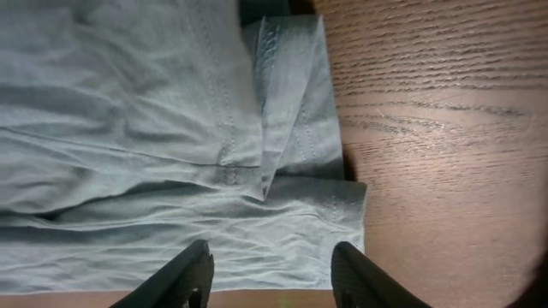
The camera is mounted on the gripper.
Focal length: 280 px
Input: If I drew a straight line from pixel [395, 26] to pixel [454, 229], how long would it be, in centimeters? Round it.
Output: 15 centimeters
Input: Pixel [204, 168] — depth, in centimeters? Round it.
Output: 15 centimeters
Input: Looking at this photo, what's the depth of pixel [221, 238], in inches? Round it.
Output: 8 inches
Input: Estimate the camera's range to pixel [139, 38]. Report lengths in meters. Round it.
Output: 0.12 meters
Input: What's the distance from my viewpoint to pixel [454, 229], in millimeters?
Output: 183 millimeters
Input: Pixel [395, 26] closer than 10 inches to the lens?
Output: Yes
